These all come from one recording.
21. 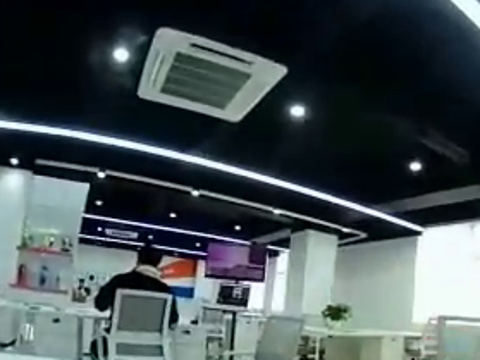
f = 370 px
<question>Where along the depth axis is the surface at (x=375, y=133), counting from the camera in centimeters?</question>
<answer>about 353 centimeters</answer>
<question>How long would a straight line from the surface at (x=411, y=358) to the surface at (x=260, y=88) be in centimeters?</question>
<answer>about 366 centimeters</answer>
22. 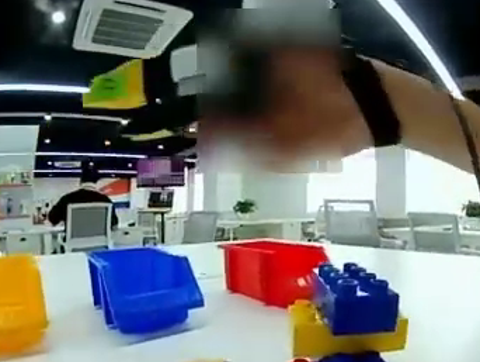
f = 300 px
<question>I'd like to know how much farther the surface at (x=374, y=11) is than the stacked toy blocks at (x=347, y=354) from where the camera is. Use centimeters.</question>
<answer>about 225 centimeters</answer>
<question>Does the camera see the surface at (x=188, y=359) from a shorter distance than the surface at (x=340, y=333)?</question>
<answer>no</answer>
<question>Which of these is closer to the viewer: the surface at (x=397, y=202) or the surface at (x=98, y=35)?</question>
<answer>the surface at (x=98, y=35)</answer>
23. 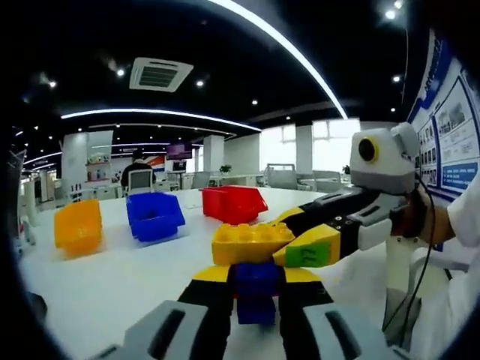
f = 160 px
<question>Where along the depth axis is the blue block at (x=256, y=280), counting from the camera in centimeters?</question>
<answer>about 9 centimeters</answer>
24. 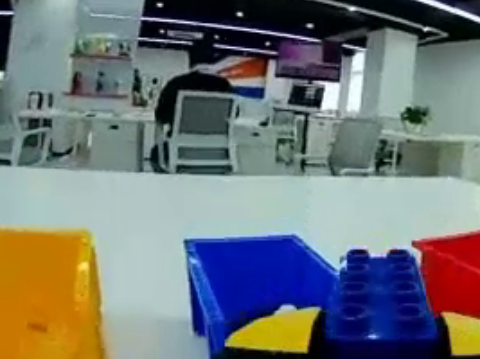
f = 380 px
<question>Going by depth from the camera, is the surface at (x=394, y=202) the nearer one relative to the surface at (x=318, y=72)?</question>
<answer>yes</answer>
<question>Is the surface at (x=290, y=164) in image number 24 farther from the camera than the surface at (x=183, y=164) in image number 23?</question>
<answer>yes</answer>
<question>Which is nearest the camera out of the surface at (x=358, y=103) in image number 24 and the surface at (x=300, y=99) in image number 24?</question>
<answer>the surface at (x=300, y=99) in image number 24</answer>
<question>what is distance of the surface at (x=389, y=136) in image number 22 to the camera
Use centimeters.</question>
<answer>about 19 centimeters</answer>
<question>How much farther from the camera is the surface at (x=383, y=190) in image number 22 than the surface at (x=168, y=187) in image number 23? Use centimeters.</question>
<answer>169 centimeters</answer>
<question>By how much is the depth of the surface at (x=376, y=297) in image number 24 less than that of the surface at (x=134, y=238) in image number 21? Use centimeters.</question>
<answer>620 centimeters</answer>
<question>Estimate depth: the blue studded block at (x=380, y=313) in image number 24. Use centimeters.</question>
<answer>about 11 centimeters</answer>
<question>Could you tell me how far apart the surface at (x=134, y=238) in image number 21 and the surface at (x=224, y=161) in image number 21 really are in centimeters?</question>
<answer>about 270 centimeters</answer>
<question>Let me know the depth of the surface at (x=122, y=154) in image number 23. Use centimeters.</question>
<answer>about 444 centimeters</answer>
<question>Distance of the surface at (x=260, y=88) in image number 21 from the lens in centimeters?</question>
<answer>about 264 centimeters</answer>
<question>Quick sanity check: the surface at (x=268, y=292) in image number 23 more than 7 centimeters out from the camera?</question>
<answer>yes</answer>
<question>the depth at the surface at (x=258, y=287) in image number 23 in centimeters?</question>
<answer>about 9 centimeters</answer>
